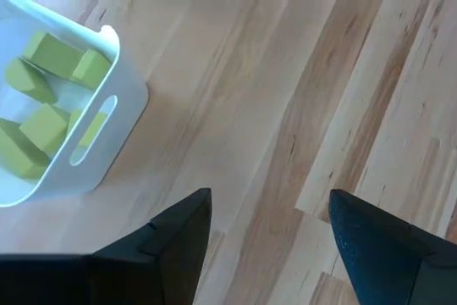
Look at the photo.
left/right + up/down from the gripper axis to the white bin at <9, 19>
The gripper should go 250 mm left and 89 mm up.
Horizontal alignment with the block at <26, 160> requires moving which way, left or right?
I'm going with left.
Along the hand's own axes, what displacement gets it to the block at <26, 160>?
In the tool frame, the offset from the fingertips to the block at <26, 160> is 191 mm left, 24 mm down and 108 mm forward.
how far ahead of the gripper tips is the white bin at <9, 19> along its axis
About 202 mm, forward only.
